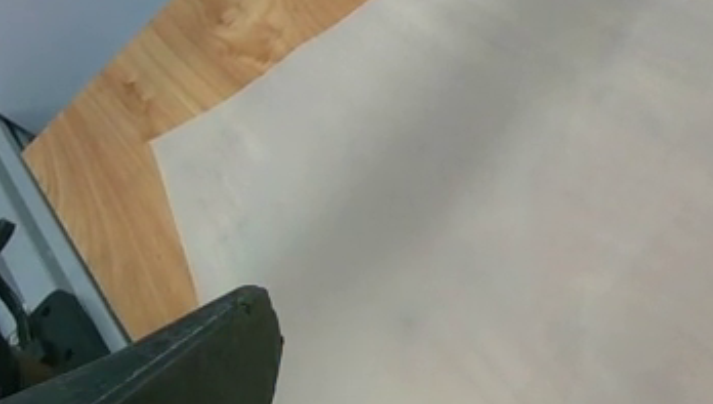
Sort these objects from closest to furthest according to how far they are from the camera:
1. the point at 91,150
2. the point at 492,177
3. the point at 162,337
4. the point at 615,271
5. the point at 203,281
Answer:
the point at 162,337 < the point at 615,271 < the point at 492,177 < the point at 203,281 < the point at 91,150

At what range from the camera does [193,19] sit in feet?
2.048

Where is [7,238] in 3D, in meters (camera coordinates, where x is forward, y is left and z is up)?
(0.598, 0.210, -0.023)

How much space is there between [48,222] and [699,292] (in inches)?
16.64

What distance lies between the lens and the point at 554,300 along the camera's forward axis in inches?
14.68

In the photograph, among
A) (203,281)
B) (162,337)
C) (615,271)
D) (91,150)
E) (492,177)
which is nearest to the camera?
(162,337)

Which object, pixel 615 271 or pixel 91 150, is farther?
pixel 91 150

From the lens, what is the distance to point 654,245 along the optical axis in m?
0.358

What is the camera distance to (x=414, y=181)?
448mm

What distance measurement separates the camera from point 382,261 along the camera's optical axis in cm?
43.7

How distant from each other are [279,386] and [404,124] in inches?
5.81

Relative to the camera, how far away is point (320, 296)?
449 millimetres

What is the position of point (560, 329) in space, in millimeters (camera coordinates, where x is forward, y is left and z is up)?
(366, -87, -54)

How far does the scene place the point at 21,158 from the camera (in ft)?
2.157

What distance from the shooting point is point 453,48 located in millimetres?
477

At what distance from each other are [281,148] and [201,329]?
39.2cm

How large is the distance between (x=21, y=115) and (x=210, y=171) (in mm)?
241

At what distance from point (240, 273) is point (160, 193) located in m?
0.096

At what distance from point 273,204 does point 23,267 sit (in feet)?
0.616

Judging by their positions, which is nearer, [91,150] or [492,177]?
[492,177]

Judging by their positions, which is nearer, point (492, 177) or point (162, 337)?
point (162, 337)

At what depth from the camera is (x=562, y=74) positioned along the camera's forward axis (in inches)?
16.79

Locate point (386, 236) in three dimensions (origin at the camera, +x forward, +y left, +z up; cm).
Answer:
(44.3, -1.7, -1.7)
